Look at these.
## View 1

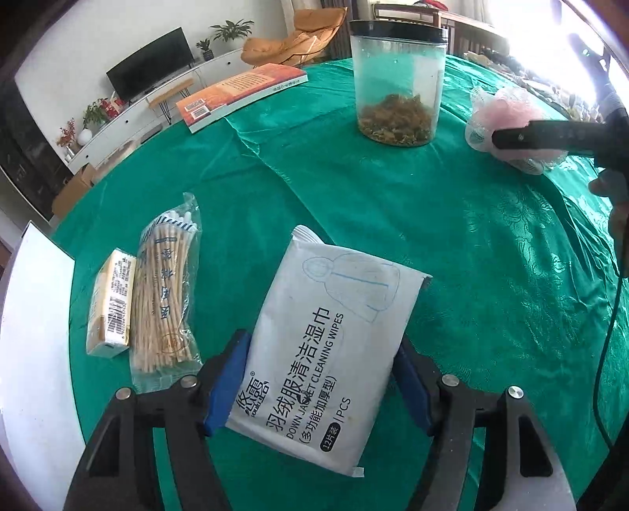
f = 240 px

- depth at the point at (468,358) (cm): 10.8
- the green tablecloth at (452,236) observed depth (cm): 14.4
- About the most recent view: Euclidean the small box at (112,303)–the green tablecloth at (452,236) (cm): 23.7
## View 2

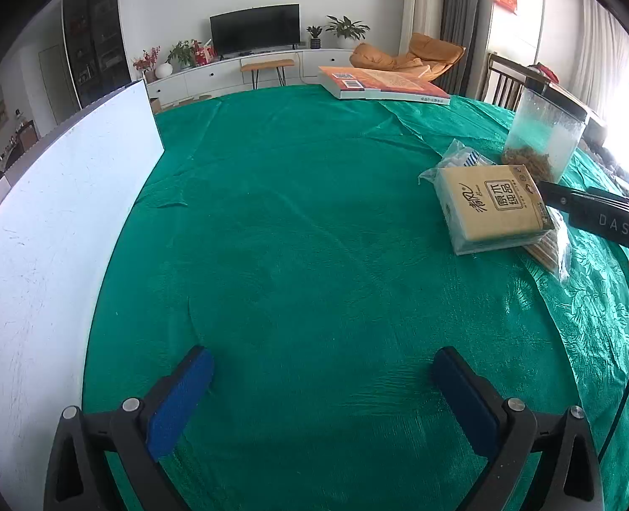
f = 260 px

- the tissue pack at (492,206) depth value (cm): 12.9
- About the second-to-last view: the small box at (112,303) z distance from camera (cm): 12.1
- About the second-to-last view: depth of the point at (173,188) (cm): 22.0
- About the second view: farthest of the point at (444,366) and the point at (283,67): point at (283,67)
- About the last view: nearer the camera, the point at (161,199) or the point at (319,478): point at (319,478)
